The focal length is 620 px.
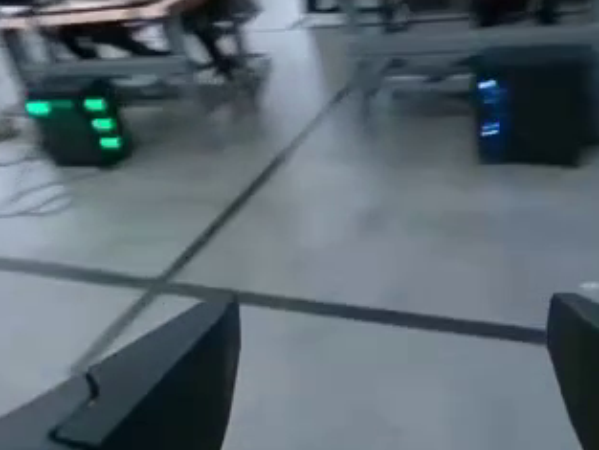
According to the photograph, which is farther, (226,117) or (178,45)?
(226,117)

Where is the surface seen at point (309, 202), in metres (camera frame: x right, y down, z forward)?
(0.050, -0.109, 2.918)

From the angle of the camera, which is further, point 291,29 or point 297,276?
point 291,29

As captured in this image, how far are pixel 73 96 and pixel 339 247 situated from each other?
1902 millimetres

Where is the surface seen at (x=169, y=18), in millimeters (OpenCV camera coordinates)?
(-689, -1105, 3348)

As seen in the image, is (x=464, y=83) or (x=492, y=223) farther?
(x=464, y=83)

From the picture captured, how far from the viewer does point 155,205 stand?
10.431ft

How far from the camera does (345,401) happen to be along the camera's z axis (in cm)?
184.3

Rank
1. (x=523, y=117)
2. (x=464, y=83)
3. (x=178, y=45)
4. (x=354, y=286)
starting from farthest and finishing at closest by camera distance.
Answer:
(x=178, y=45)
(x=464, y=83)
(x=523, y=117)
(x=354, y=286)

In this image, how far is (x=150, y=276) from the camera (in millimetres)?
2632

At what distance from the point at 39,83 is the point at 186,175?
1090 millimetres

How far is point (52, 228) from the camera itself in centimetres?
318.1

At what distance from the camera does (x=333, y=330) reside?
2.12 m

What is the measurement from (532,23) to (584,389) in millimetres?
2973

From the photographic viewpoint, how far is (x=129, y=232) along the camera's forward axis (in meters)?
3.00

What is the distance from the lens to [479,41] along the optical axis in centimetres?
281.4

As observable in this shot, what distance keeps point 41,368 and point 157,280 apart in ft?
1.81

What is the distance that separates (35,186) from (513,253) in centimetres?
271.7

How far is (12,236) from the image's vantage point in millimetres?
3179

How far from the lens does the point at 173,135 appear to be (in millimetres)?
3947

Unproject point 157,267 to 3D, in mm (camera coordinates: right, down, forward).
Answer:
(-597, 178, 2694)

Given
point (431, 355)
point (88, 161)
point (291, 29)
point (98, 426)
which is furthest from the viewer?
point (291, 29)

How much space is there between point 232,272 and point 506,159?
136.6 cm
